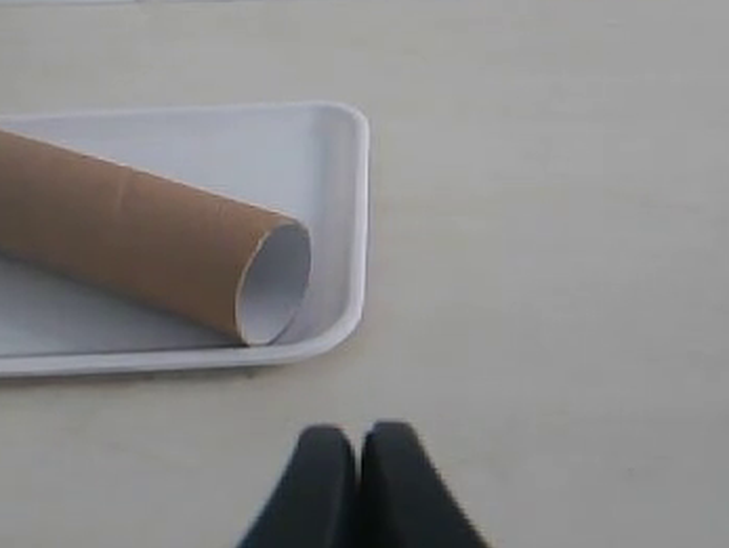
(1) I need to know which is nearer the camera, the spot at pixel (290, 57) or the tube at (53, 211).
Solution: The tube at (53, 211).
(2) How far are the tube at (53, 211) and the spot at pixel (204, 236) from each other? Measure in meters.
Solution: 0.075 meters.
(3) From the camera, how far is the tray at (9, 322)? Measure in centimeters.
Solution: 42.9 centimeters.
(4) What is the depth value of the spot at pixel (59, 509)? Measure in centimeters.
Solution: 35.1 centimeters.
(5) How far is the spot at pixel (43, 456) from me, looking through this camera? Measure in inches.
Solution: 14.6 inches.
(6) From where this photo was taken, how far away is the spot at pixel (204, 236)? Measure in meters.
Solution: 0.378 meters.
